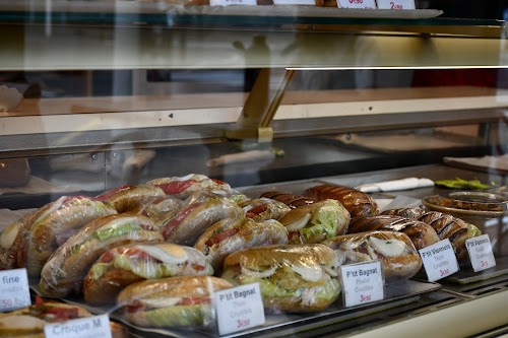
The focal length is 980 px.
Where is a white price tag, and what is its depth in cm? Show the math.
Pixel: (239, 309)
Opposite edges: (218, 324), (260, 291)
Size in the image = √((260 - 218)² + (324 - 291)²) = 53 px
Real size ≈ 6.0 cm
Distance = focal length · real size / size in the image = 980 · 6.0 / 53 = 110.9 cm
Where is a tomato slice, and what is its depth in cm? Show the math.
Pixel: (176, 186)
Opposite edges: (159, 187), (196, 182)
Size in the image = √((196 - 159)² + (187 - 182)²) = 37 px
Real size ≈ 5.5 cm
Distance = focal length · real size / size in the image = 980 · 5.5 / 37 = 145.7 cm
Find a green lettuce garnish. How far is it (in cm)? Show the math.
Pixel: (461, 184)
Opposite edges: (434, 182), (488, 186)
Size in the image = √((488 - 434)² + (186 - 182)²) = 54 px
Real size ≈ 10.9 cm
Distance = focal length · real size / size in the image = 980 · 10.9 / 54 = 197.8 cm
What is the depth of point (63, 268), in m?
1.15
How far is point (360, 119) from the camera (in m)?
2.09
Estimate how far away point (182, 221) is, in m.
1.25
